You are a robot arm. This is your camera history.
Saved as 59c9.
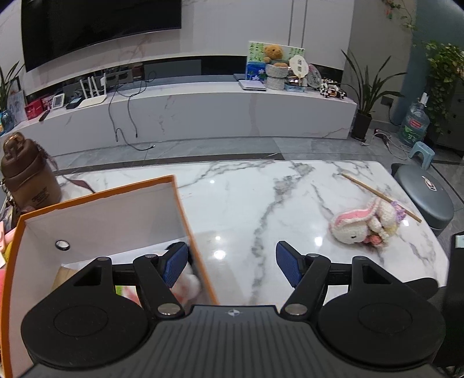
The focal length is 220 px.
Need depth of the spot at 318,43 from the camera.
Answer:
approx. 1165 millimetres
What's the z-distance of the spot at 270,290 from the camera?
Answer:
approx. 255 millimetres
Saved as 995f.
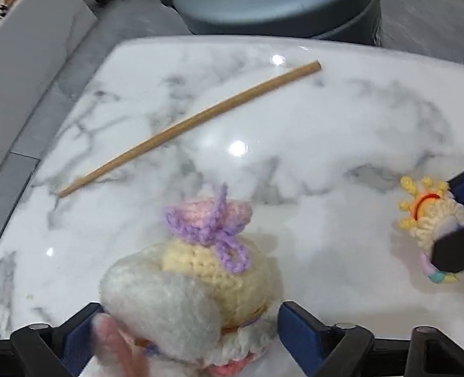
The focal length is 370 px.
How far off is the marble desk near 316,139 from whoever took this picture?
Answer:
approx. 213 millimetres
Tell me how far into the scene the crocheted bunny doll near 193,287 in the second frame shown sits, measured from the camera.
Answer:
approx. 103 millimetres
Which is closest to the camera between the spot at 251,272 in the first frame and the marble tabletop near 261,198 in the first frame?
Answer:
the spot at 251,272 in the first frame
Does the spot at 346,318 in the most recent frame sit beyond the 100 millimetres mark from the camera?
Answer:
yep
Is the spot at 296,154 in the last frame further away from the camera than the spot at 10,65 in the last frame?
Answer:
nope
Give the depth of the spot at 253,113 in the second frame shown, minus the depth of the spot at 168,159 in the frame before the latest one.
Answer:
-921 millimetres
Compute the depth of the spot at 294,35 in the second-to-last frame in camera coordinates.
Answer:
approx. 1120 millimetres
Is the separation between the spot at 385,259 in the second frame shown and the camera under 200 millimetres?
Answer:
yep
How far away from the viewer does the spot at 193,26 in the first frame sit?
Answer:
approx. 1023 millimetres
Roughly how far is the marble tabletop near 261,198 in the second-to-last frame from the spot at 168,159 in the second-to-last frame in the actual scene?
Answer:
approx. 903 millimetres
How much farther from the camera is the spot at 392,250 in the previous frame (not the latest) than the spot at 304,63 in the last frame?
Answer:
50 millimetres
